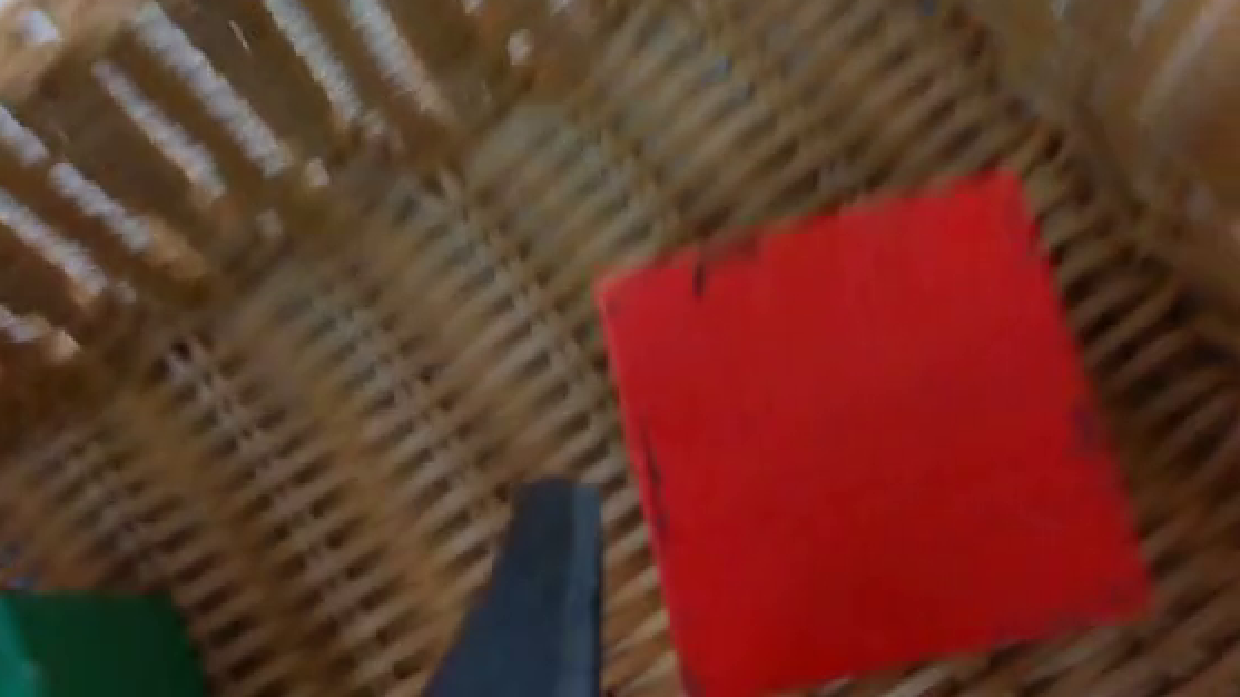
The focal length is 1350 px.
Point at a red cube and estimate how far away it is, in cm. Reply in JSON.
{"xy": [880, 484], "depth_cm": 14.9}
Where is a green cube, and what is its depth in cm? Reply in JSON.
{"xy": [21, 642], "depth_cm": 16.4}
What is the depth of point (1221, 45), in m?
0.179
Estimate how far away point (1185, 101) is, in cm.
18.8
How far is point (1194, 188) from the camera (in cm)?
19.2
